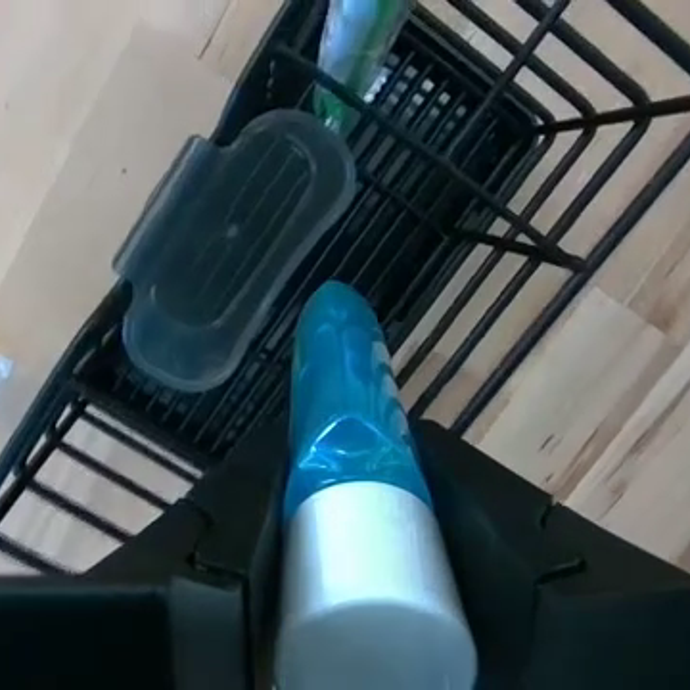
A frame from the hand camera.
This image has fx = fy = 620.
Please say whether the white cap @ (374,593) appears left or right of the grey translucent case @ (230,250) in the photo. Right.
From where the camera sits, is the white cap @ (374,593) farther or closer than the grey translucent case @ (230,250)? Closer.
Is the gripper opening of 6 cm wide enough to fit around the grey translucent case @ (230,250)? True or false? True.
